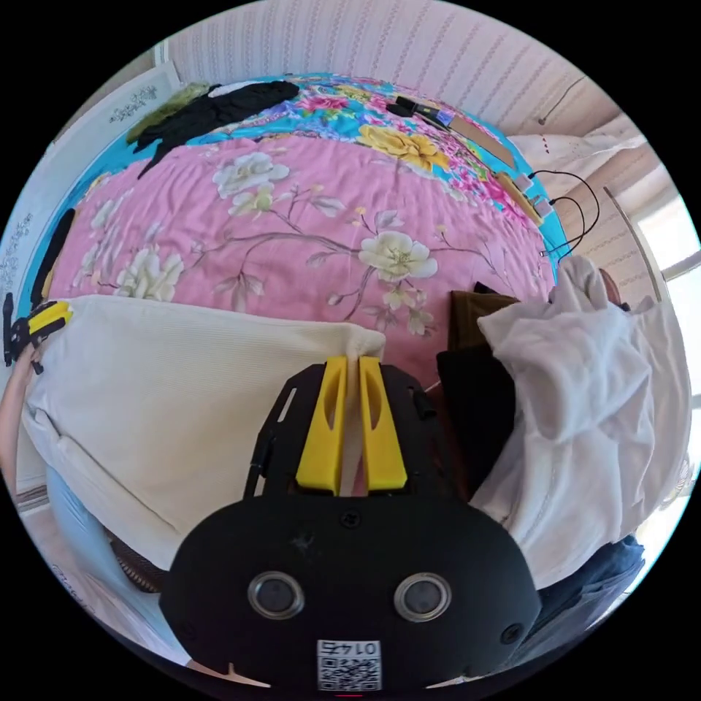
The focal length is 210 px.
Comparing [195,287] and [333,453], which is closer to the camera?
[333,453]

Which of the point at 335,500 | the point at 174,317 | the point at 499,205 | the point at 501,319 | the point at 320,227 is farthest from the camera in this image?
the point at 499,205

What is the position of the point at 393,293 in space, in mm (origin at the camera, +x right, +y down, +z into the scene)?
(44, -72, 218)

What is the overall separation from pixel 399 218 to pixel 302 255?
142 mm

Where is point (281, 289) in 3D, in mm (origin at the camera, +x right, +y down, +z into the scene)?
(-74, -72, 196)

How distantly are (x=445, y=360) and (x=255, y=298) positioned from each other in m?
0.184

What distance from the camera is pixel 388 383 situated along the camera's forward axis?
9.7 cm

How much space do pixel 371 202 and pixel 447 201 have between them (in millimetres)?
151

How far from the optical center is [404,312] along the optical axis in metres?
0.219

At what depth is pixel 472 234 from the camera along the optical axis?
0.259 meters

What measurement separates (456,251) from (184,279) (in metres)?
0.352

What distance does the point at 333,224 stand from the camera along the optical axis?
0.212 meters

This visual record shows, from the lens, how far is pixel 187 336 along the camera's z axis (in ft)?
0.555

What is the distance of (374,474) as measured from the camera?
61mm

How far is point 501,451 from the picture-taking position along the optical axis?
74mm

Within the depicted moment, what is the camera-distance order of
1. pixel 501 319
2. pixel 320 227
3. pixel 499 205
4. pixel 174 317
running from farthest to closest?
pixel 499 205, pixel 320 227, pixel 174 317, pixel 501 319

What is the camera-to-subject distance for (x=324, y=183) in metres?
0.219

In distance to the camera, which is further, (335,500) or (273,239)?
(273,239)

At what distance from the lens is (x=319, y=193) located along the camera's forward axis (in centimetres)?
21.5

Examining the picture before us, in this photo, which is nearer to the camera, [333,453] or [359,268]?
[333,453]

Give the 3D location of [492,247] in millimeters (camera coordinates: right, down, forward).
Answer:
(232, -185, 265)

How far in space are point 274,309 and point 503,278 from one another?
1.096 ft

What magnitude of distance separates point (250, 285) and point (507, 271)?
1.233 ft
